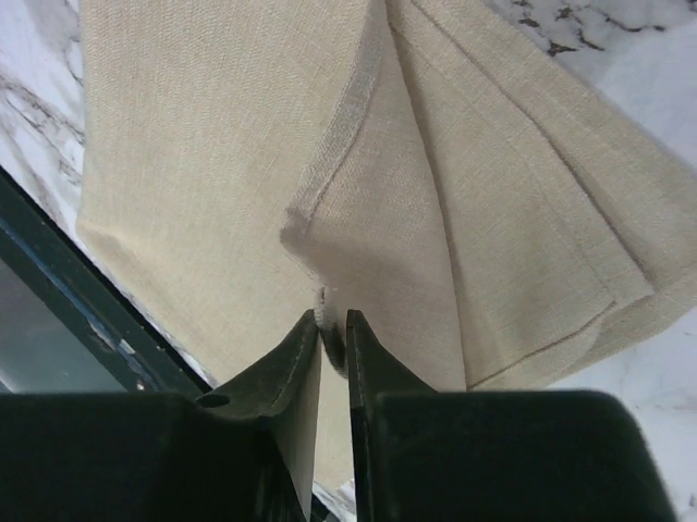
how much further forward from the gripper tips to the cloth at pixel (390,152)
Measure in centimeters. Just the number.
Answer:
4.0
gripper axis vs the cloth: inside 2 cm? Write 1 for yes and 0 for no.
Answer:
0
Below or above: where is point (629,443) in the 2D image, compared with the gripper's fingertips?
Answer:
below
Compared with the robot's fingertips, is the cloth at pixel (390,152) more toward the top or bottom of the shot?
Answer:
top
